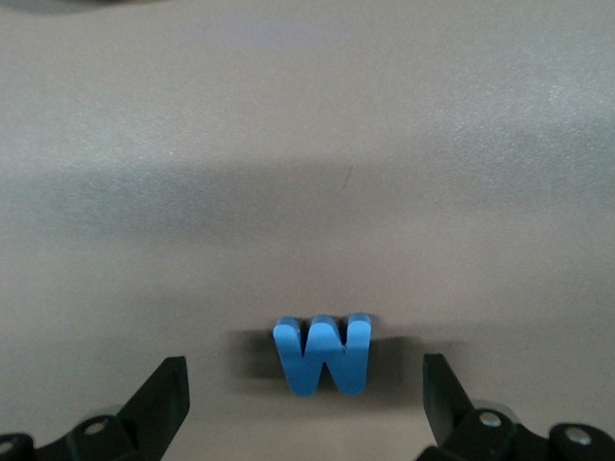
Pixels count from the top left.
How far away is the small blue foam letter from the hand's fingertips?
0.6 centimetres
